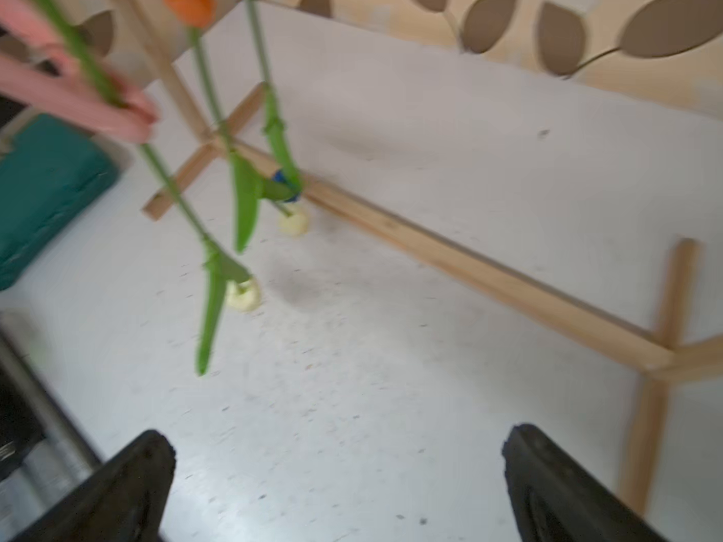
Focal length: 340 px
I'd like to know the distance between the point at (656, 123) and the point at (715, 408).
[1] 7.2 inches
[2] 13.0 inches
2
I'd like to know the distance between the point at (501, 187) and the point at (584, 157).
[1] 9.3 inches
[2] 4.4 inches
2
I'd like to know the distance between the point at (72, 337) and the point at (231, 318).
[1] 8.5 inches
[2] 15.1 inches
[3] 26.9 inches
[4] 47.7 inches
1
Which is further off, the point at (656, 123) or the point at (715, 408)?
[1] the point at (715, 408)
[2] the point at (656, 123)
2
